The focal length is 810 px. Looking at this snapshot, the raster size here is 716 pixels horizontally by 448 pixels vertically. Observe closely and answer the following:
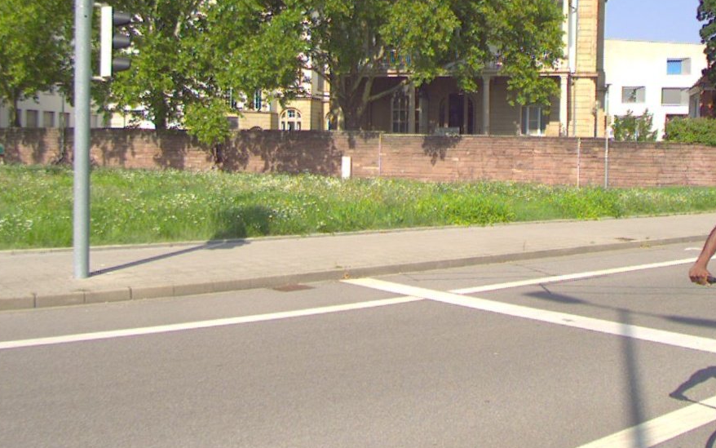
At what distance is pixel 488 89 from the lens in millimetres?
46586

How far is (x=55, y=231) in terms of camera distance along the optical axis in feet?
38.8

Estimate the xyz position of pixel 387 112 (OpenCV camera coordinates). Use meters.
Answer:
(1.93, -6.92, 51.70)

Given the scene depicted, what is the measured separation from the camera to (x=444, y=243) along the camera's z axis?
535 inches

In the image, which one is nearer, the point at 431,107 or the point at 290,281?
the point at 290,281

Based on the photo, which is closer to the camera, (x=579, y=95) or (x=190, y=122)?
(x=190, y=122)

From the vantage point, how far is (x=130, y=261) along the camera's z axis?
35.4ft

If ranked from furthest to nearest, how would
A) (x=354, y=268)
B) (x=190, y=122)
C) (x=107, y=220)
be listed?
(x=190, y=122)
(x=107, y=220)
(x=354, y=268)

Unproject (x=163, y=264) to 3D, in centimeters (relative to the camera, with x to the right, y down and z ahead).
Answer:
(-251, 50, 1057)

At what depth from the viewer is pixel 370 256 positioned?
11.8 metres

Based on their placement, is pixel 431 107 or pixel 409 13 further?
pixel 431 107

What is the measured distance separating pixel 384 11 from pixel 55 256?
27222 millimetres

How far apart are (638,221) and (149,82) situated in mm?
26597

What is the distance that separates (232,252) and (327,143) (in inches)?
1092

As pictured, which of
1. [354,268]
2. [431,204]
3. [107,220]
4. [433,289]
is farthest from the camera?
[431,204]

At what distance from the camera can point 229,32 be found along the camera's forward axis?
1409 inches

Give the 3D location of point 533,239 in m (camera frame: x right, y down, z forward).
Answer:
(3.18, 0.27, 14.62)

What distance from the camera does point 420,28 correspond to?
32.7 meters

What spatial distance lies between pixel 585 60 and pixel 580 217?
31.1 m

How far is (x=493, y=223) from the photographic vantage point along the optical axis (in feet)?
55.8

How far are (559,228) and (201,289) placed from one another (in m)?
9.24

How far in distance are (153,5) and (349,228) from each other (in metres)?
31.1

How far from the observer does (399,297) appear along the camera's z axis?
928cm
